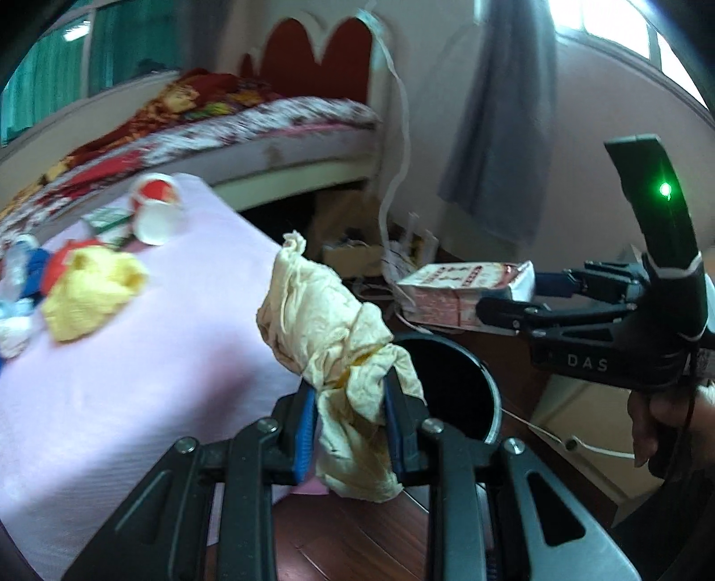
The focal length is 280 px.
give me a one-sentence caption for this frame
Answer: Two grippers hold a crumpled cream wad and a small box near a black bin in a bedroom.
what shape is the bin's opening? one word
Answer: Round
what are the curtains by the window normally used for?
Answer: They're used to block light and give privacy.
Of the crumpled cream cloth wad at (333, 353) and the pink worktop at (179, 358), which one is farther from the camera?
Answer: The pink worktop.
